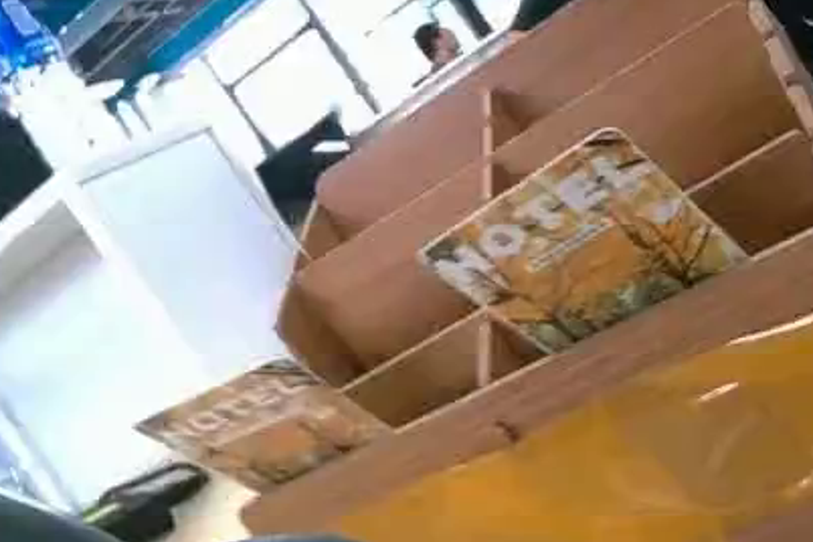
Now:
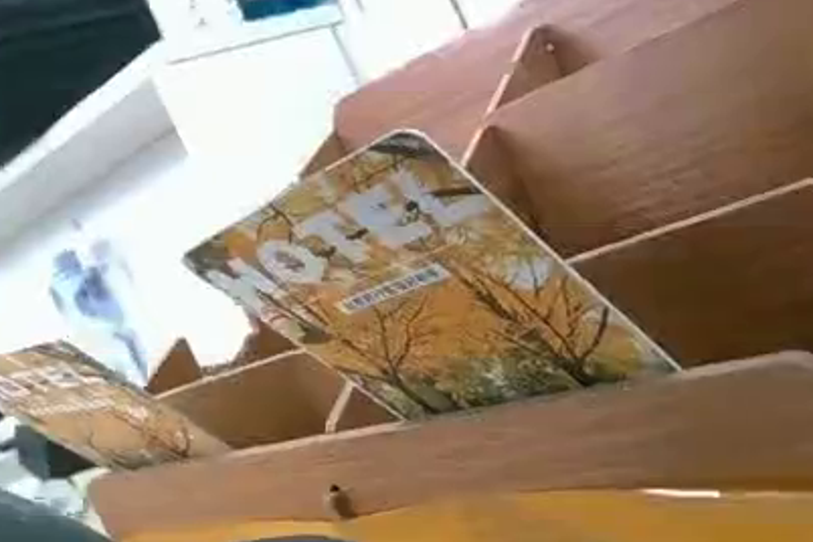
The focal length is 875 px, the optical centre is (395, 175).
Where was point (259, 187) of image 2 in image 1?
[161, 291]
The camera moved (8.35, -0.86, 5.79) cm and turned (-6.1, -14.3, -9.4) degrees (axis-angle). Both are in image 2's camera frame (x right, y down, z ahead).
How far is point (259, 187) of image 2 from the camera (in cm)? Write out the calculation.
In image 1: (161, 291)
Lens distortion: small
With the camera's turn undone = (161, 291) rotated by (6.1, 14.3, 9.4) degrees = (377, 174)
Parallax in x = 377 - 259 = 118 px
Pixels from centre = 377 - 395 = -18 px
Depth = (focal length * move right - pixels from centre * move ahead) / parallax = (875 * 8.35 - (-18) * 5.79) / 118 = (7306.25 - (-104.22)) / 118 = 7410.47 / 118 = 62.8 cm
